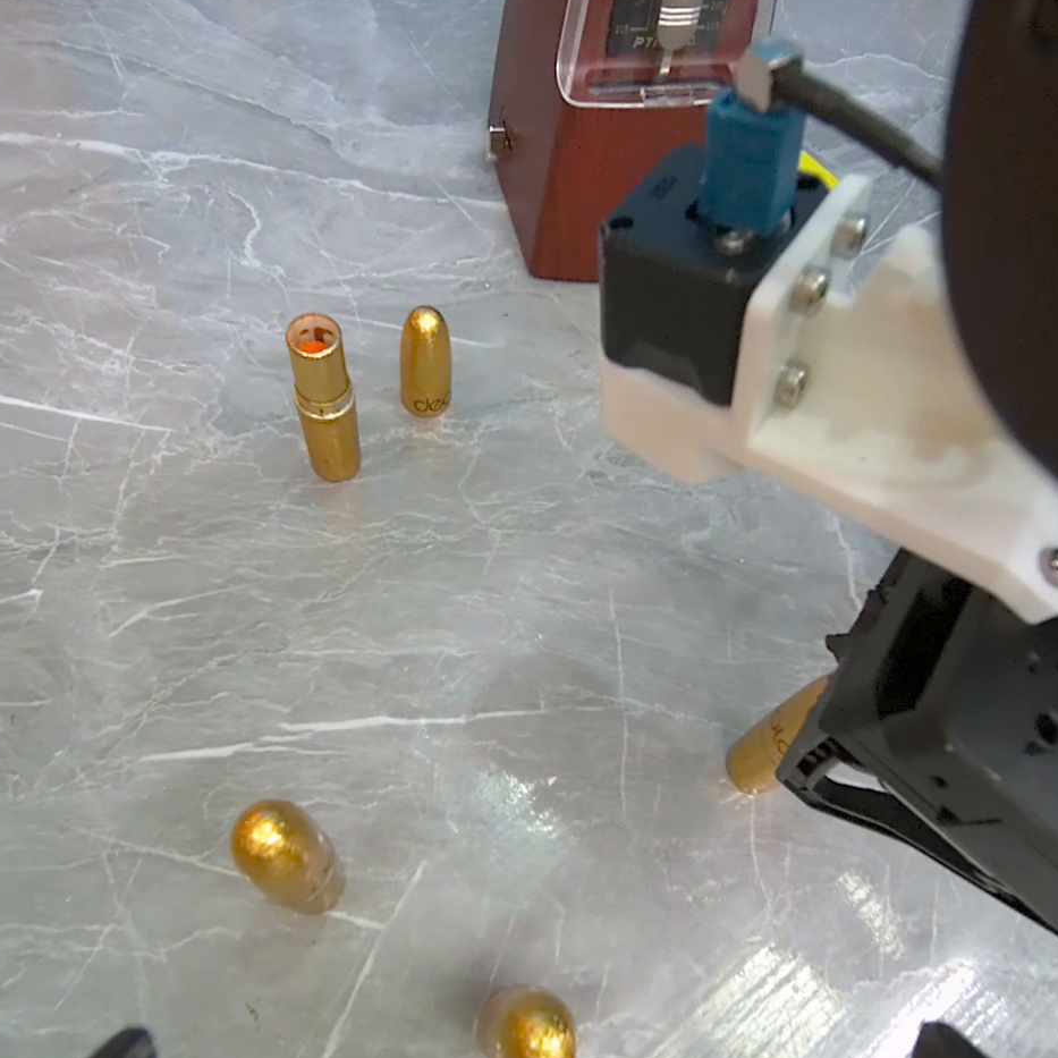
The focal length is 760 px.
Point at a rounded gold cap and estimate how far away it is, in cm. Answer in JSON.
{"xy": [429, 361], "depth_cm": 27.2}
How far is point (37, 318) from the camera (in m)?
0.289
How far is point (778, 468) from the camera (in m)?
0.132
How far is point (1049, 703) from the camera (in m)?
0.120
